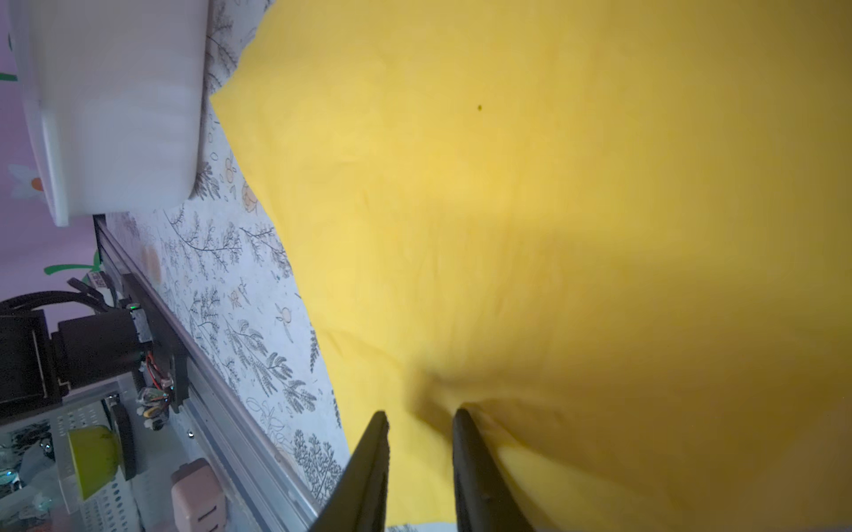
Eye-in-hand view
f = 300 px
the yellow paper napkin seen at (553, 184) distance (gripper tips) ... 0.078 m
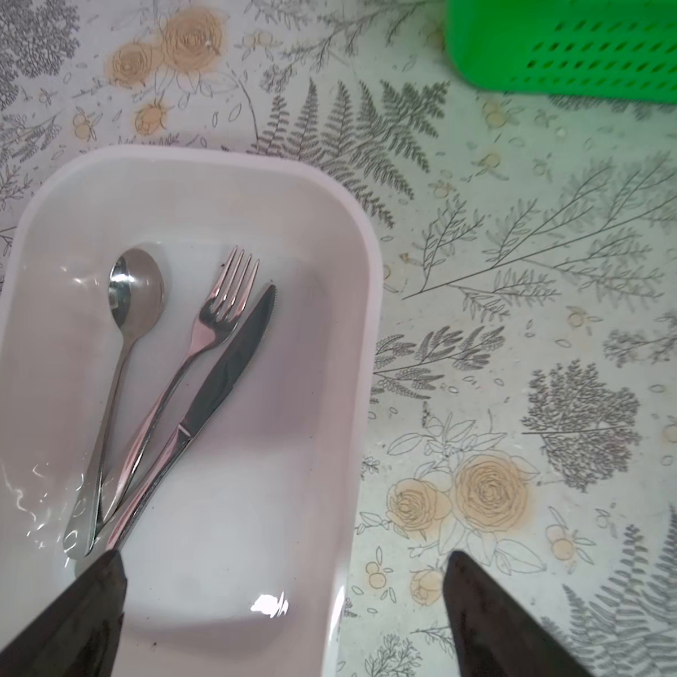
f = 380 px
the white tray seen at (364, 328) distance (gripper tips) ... 0.090 m
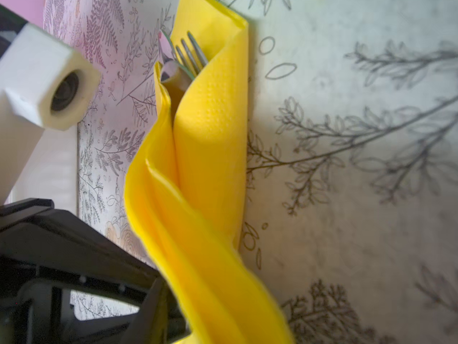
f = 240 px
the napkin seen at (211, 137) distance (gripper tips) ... 0.056 m
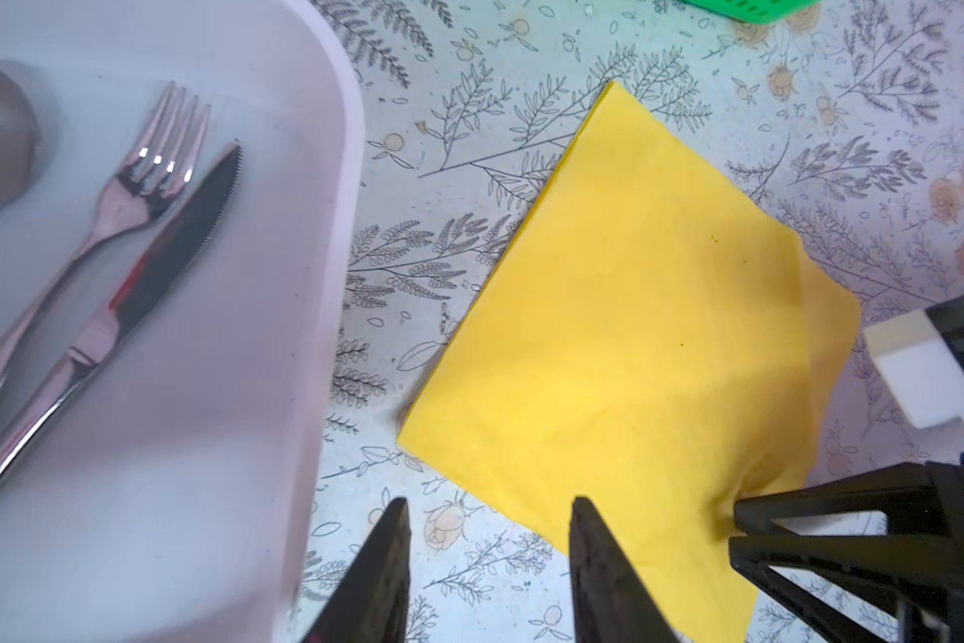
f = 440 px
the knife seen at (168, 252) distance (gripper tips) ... 0.159 m
